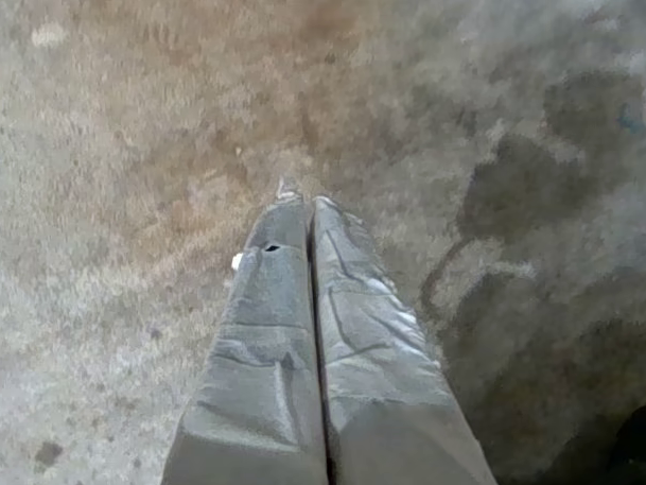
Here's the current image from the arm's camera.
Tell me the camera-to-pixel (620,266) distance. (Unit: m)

Approx. 0.579 m.

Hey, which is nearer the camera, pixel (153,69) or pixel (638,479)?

Pixel (638,479).

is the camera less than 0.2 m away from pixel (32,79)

No.

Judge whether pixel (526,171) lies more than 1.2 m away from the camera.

No.

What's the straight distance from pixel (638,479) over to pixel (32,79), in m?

Approx. 0.489 m.

